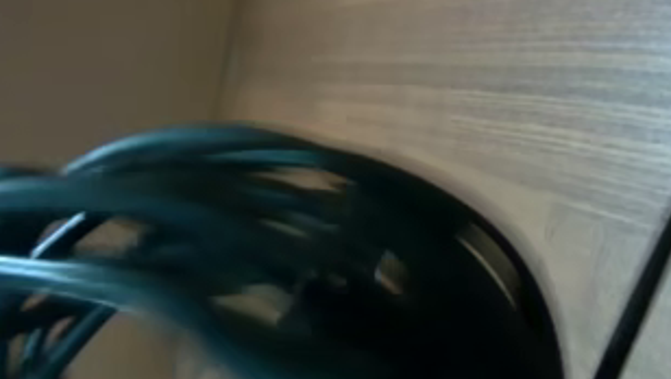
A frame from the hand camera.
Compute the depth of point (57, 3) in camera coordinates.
31.6 in
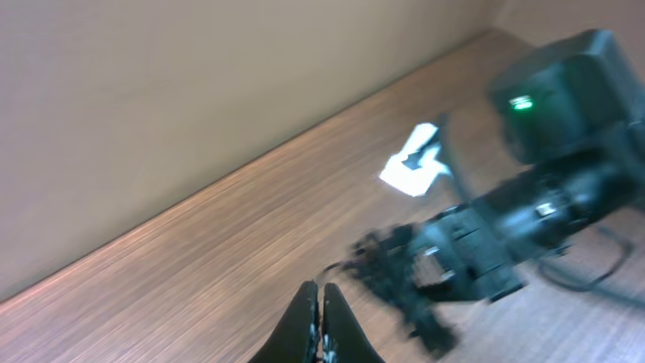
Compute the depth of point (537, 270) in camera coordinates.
17.8 in
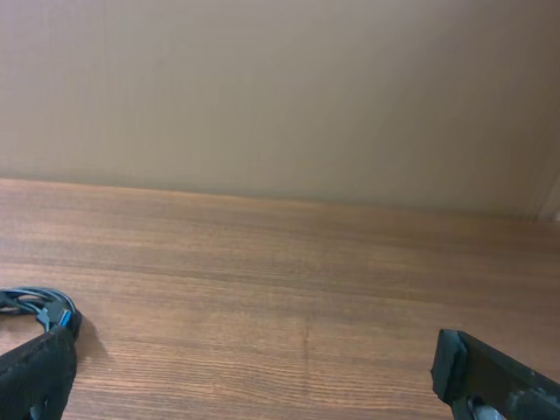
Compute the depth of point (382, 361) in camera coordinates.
13.4 in
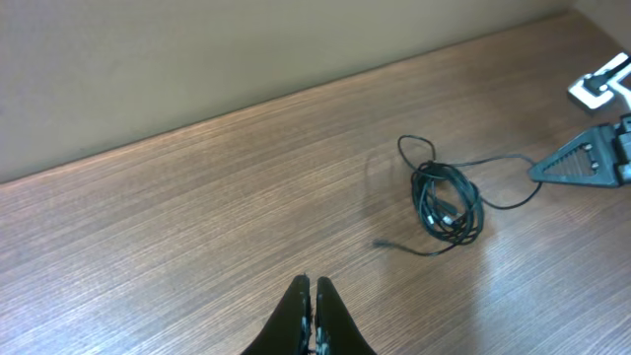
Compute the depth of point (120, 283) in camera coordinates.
14.0 in
